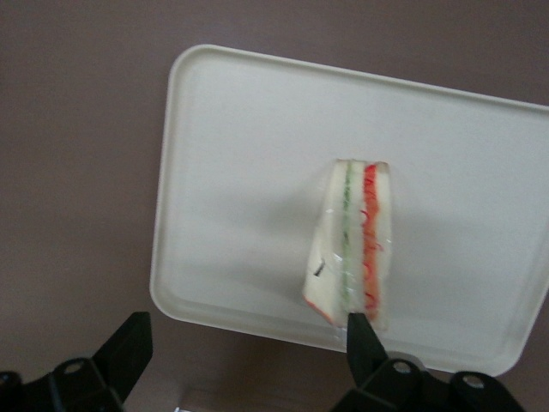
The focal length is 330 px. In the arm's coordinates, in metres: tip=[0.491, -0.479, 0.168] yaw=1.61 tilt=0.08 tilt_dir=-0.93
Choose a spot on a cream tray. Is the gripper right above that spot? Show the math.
Cream tray: at (249, 172)
Going straight down, the gripper lands at: (274, 229)
Gap right in the image ~ -0.023 m
Gap up in the image ~ 0.055 m
Image right, in the arm's axes = (cos(yaw), sin(yaw)) = (cos(1.61), sin(1.61)) = (-0.039, 0.999)
Image up, in the arm's axes = (-sin(yaw), cos(yaw)) = (-0.999, -0.039)
Move = gap right * image right + gap up * image up = -0.023 * (-0.039, 0.999) + 0.055 * (-0.999, -0.039) = (-0.054, -0.025) m
Goal = tip + move = (0.491, -0.479) + (-0.054, -0.025) = (0.437, -0.504) m
Distance to move = sqrt((-0.054)**2 + (-0.025)**2) = 0.060 m
Lined up (within 0.02 m)? 0.060 >= 0.02, so no
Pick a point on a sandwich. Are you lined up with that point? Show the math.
Sandwich: at (353, 245)
Going straight down, the gripper lands at: (274, 229)
Gap right in the image ~ 0.062 m
Gap up in the image ~ 0.012 m (measured in the arm's xy plane; from this camera angle, the point appears below the landing spot)
Image right, in the arm's axes = (cos(yaw), sin(yaw)) = (cos(1.61), sin(1.61)) = (-0.039, 0.999)
Image up, in the arm's axes = (-sin(yaw), cos(yaw)) = (-0.999, -0.039)
Move = gap right * image right + gap up * image up = 0.062 * (-0.039, 0.999) + 0.012 * (-0.999, -0.039) = (-0.014, 0.061) m
Goal = tip + move = (0.491, -0.479) + (-0.014, 0.061) = (0.477, -0.418) m
Distance to move = sqrt((-0.014)**2 + 0.061**2) = 0.063 m
Lined up (within 0.02 m)? 0.063 >= 0.02, so no
